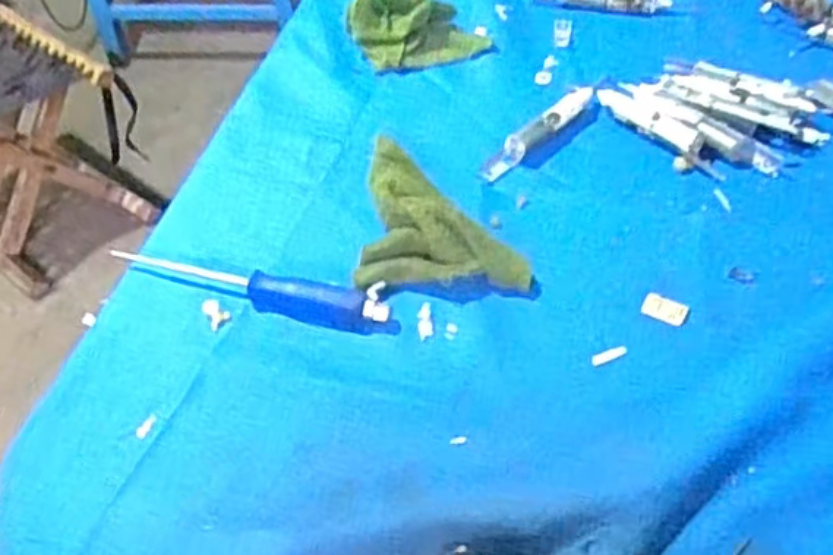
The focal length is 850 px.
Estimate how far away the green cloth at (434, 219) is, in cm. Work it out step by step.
Edges: (353, 274), (534, 276)
Real size parallel to the image plane ≈ 12.0 cm
Apparent size = √((534 - 353)² + (276 - 274)²) = 181 px
Depth = focal length · real size / apparent size = 850 · 12.0 / 181 = 56.4 cm
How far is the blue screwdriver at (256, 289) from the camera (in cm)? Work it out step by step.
Edges: (113, 256), (366, 313)
Real size parallel to the image plane ≈ 16.3 cm
Apparent size = √((366 - 113)² + (313 - 256)²) = 259 px
Depth = focal length · real size / apparent size = 850 · 16.3 / 259 = 53.5 cm
